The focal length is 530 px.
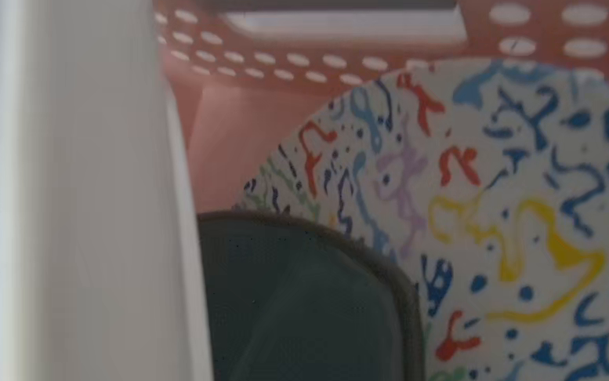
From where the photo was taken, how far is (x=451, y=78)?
15.2 cm

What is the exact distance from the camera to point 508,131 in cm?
14.1

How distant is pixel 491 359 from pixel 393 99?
66 millimetres

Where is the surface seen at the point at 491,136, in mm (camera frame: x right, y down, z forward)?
(40, -10, 143)

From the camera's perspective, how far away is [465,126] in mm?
147

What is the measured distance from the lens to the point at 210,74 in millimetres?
253

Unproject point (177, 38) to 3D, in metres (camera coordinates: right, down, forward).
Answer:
(-0.054, -0.059, 0.228)

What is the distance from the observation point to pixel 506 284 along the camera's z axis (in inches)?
5.19

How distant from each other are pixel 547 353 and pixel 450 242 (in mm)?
31

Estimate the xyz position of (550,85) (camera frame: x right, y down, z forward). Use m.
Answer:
(0.050, -0.019, 0.139)

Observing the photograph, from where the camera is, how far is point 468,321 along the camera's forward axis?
0.436 ft

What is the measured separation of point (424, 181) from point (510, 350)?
0.144 feet

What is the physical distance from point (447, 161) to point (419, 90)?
0.75 inches

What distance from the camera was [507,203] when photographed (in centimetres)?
13.7

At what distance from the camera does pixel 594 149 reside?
13.0 cm

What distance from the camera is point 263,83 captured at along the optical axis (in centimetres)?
24.7
